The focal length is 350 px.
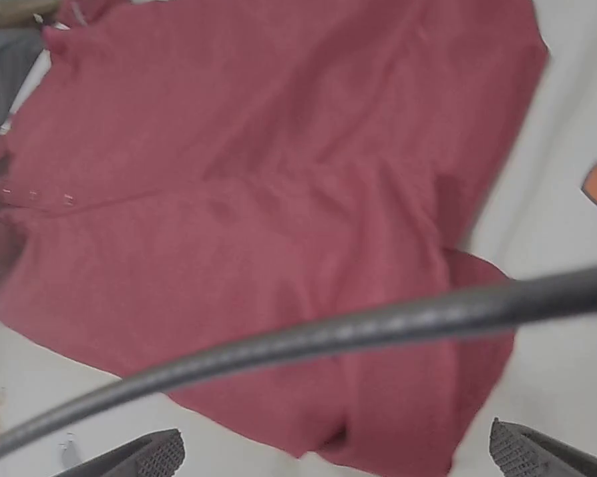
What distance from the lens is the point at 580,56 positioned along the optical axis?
6.00 inches

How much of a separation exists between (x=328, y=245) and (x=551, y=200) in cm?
11.2

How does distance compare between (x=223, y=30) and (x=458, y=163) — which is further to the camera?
(x=223, y=30)

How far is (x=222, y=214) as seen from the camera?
7.11 inches

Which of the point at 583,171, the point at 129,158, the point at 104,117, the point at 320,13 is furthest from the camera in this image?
the point at 104,117

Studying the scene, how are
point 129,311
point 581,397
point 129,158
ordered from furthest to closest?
1. point 129,158
2. point 129,311
3. point 581,397

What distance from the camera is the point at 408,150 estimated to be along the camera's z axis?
15.7 centimetres

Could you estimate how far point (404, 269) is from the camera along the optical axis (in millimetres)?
122

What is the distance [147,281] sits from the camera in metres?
0.199

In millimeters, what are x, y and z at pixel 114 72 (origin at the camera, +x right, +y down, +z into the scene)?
(-199, -178, 335)

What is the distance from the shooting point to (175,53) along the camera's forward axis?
29.6 cm

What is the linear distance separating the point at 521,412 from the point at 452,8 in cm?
22.3

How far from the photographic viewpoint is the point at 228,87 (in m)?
0.245

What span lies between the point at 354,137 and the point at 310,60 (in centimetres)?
7.5

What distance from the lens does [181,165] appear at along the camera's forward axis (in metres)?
0.236

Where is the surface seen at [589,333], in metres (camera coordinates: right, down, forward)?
(0.128, 0.040, 0.117)

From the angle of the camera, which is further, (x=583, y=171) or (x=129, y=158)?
(x=129, y=158)

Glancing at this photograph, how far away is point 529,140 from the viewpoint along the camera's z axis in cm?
15.2

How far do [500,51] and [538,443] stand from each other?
0.183 m

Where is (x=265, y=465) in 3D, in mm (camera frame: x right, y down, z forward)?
(-19, 116, 157)

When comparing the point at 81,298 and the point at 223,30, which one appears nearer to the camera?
the point at 81,298

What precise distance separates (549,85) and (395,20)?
4.14 inches

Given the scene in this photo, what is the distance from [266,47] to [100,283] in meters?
0.206
